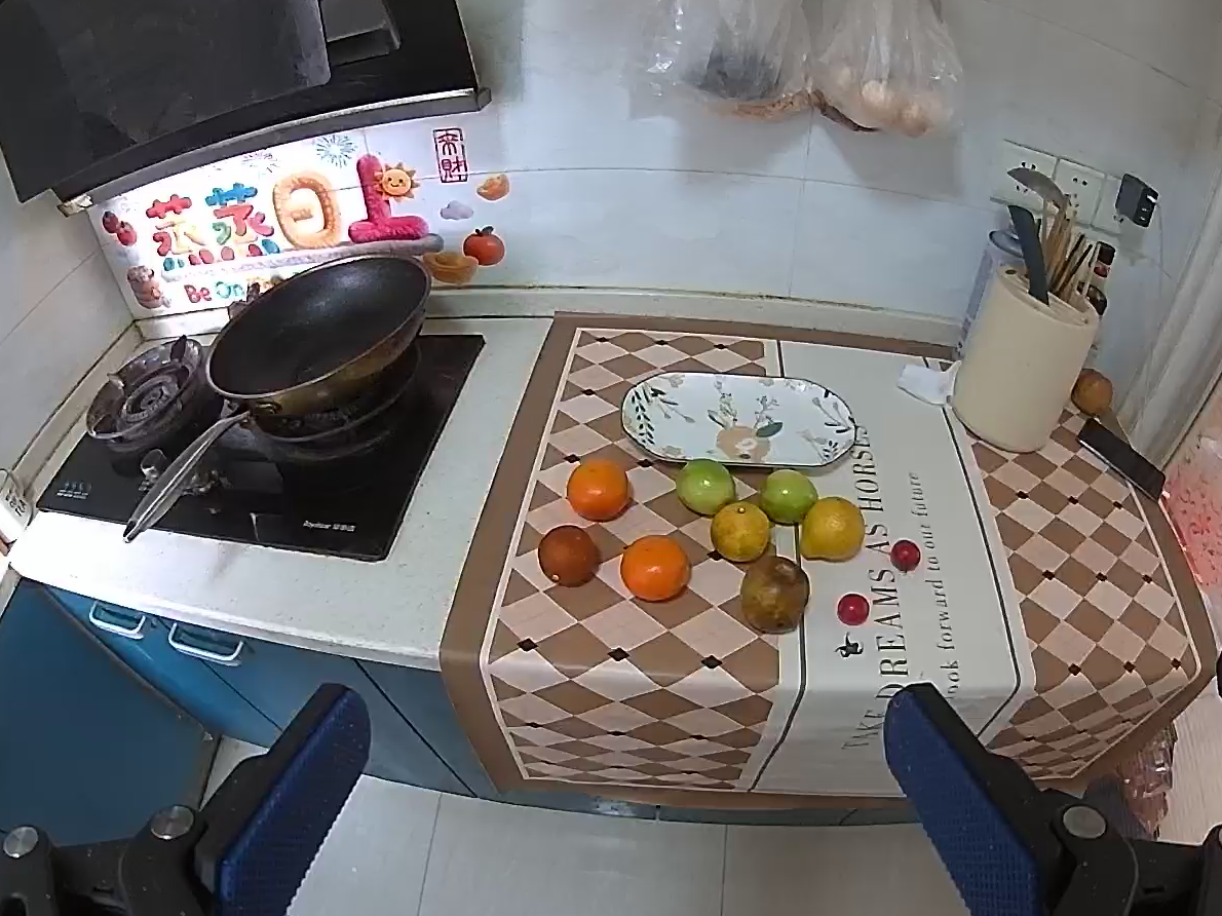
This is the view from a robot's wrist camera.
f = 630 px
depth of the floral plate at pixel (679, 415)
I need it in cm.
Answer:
74.4
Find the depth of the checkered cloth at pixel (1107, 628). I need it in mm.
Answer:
529
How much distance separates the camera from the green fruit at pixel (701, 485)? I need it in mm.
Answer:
621
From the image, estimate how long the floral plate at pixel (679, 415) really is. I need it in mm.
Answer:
279
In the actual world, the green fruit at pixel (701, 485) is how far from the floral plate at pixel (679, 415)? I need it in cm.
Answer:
15.1
